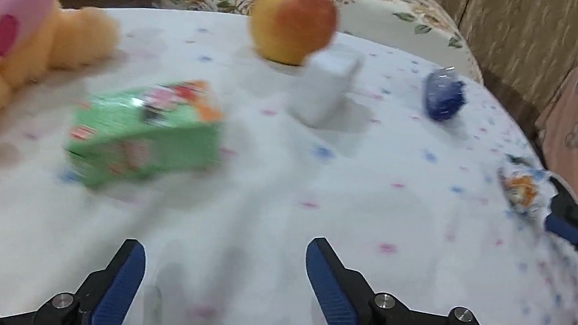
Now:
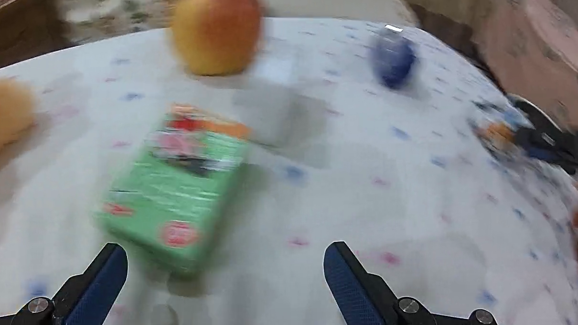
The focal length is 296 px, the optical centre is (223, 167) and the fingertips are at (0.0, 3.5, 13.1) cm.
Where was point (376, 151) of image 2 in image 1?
[401, 161]
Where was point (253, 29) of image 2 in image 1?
[326, 34]
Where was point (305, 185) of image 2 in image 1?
[329, 164]
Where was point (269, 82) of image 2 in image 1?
[323, 70]
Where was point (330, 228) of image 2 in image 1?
[339, 204]
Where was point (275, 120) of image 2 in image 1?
[319, 106]
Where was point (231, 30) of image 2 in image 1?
[306, 28]
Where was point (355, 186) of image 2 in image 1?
[374, 180]
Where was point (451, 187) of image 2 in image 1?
[462, 215]
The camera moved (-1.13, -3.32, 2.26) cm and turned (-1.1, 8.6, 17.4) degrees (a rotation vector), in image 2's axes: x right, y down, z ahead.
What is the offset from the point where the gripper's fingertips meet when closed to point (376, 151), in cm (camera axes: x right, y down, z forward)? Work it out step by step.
Match in image 1: (401, 161)
Lens distortion: too large to triangulate
Depth: about 19.5 cm
Right of the camera: about 11.2 cm
Down from the camera: about -1.2 cm
Offset = (right, down, depth) - fingertips = (11.2, -1.2, 19.5) - (0.0, 3.5, 13.1) = (11.2, -4.7, 6.4) cm
Between the fingers? no
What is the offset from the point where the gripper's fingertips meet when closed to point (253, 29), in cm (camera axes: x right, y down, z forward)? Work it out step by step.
Match in image 1: (326, 34)
Lens distortion: too large to triangulate
Depth: about 22.3 cm
Right of the camera: about 2.5 cm
Down from the camera: about -11.3 cm
Offset = (right, down, depth) - fingertips = (2.5, -11.3, 22.3) - (0.0, 3.5, 13.1) = (2.5, -14.8, 9.2) cm
Between the fingers? no
